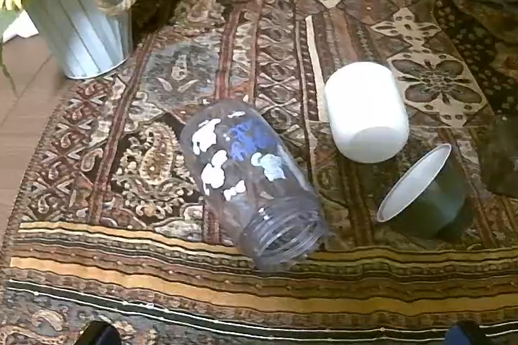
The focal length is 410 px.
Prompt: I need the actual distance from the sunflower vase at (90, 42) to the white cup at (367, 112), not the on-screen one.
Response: 12.4 inches

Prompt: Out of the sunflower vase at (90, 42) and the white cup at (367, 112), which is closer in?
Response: the white cup

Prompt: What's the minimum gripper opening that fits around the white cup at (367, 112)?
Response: 2.4 inches

